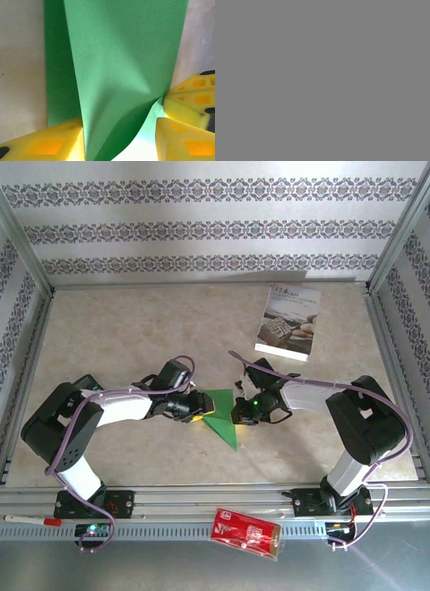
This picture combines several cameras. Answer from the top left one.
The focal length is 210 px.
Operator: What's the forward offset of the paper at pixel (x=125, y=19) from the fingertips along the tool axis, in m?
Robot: I'd say 0.03m.
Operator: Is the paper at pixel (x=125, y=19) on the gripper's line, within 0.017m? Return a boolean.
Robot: False
